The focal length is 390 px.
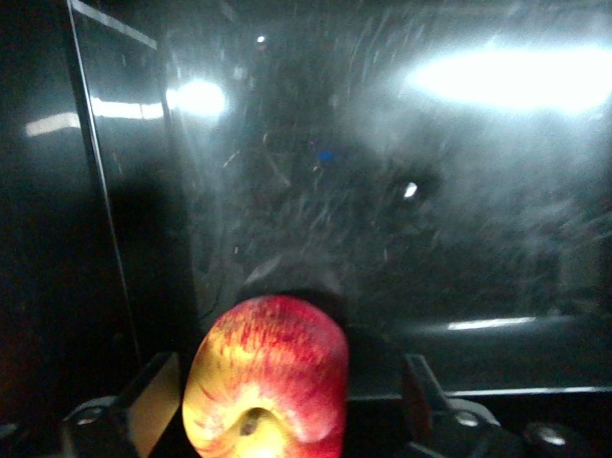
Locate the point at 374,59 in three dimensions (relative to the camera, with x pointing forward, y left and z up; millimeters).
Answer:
(170, -30, 75)

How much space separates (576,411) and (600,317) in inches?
2.10

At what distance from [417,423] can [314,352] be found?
4.2cm

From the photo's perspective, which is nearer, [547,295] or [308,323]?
[308,323]

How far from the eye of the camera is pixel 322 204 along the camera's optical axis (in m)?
0.186

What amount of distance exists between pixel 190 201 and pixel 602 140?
0.630 feet

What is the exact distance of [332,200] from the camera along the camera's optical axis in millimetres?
186

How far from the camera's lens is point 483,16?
0.162 metres

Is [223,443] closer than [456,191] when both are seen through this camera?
Yes

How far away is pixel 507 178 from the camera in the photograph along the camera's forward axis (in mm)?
176

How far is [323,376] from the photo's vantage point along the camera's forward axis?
0.137 m

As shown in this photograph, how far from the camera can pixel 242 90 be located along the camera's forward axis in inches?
7.01

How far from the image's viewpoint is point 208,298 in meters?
0.203

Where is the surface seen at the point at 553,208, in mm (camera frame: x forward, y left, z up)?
(177, -115, 10)

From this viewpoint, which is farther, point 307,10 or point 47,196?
point 47,196

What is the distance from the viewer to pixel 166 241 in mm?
198

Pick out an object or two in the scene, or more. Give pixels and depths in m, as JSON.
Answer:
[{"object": "apple", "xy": [268, 382], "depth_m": 0.131}]

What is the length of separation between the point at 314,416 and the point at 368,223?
91 mm
